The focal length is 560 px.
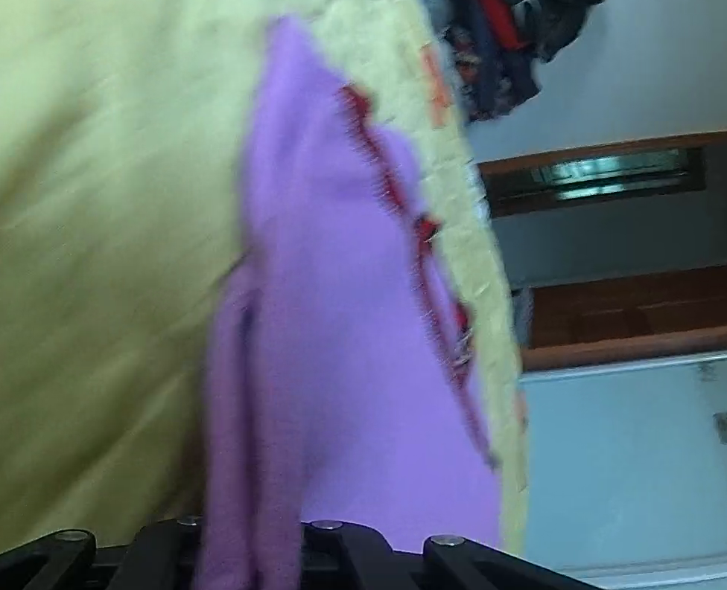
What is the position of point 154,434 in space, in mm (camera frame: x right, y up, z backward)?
(-53, -35, -131)

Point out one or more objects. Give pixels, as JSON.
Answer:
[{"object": "small purple garment", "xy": [321, 287]}]

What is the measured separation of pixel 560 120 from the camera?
2.335 meters

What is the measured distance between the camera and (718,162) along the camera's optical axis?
3298 mm

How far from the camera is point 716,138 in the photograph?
85.80 inches

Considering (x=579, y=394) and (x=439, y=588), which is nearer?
(x=439, y=588)

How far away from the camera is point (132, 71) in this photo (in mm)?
142

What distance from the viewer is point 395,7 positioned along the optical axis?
1.703ft

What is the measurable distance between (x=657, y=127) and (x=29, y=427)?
8.895ft

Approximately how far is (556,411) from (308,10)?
148.6cm

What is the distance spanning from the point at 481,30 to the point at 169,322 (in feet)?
6.573

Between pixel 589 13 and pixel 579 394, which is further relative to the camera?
pixel 589 13

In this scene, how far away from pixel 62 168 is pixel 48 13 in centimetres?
4.4

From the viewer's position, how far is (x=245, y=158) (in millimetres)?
195

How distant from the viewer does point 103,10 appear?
131 millimetres

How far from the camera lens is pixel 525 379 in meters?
1.715

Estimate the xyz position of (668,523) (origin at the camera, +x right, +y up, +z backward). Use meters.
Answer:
(0.736, -0.490, -1.079)

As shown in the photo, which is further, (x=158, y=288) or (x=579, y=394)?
(x=579, y=394)
